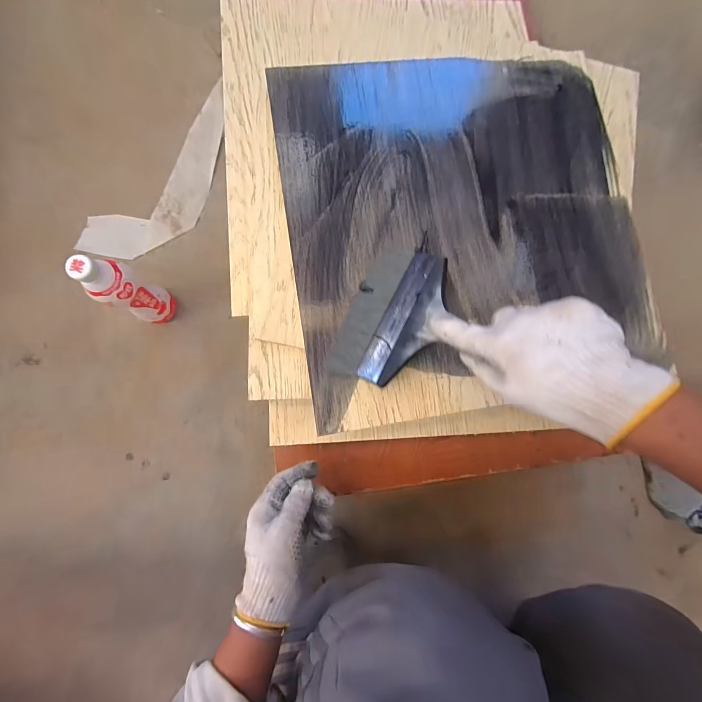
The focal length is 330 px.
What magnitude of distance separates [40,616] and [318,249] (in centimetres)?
70.2

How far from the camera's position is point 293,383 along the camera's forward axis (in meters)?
0.40

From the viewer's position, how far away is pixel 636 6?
72.6cm

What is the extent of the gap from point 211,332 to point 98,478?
0.30 metres

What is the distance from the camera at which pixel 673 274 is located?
79.9 cm

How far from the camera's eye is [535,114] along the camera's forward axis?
45.2 cm

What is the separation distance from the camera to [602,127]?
45.8 cm

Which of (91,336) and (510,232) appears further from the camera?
(91,336)

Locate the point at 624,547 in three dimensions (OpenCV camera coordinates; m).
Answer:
(0.504, 0.362, 0.614)

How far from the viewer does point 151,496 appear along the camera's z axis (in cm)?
55.2

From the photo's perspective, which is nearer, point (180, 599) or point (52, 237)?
point (180, 599)

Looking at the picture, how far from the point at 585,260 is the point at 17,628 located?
3.215ft

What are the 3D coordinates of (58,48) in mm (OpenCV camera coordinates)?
(-578, -597, 659)

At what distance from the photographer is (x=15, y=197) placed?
612mm

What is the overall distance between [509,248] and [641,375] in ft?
0.79

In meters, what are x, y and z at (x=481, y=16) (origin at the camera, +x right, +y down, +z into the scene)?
(0.196, -0.504, 0.502)

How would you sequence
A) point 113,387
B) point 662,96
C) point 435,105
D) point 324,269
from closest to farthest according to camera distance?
1. point 324,269
2. point 435,105
3. point 113,387
4. point 662,96

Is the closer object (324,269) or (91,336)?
(324,269)

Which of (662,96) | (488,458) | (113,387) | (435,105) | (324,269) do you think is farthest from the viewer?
(662,96)

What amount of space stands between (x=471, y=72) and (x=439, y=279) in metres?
0.32

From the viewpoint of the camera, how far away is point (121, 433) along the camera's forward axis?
568mm

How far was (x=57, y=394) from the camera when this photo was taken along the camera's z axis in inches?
22.58

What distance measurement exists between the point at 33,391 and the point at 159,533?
32.9cm
